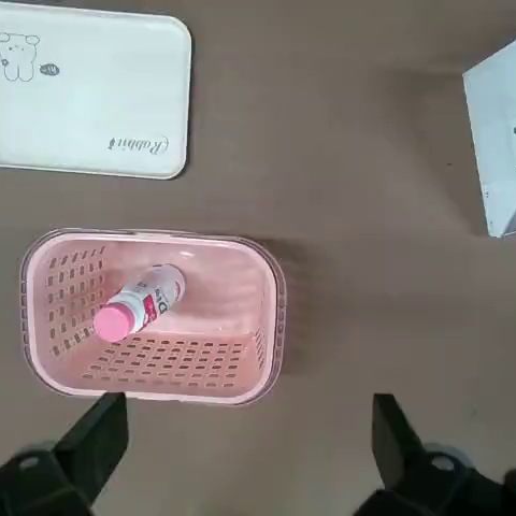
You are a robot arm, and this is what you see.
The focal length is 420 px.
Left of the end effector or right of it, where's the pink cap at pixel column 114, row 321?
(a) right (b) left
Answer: (b) left
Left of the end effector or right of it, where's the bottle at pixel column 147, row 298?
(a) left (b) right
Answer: (a) left
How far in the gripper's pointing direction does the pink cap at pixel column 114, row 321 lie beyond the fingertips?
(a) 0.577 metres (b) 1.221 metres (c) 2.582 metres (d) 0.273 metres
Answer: (d) 0.273 metres
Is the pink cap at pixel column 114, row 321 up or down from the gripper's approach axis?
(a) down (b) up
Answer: (a) down
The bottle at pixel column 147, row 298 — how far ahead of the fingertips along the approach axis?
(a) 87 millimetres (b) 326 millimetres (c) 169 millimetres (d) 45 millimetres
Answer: (b) 326 millimetres
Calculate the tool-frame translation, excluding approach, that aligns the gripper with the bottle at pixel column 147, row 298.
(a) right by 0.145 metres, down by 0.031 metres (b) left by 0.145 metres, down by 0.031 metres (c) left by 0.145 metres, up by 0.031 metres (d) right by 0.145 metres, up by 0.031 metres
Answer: (b) left by 0.145 metres, down by 0.031 metres
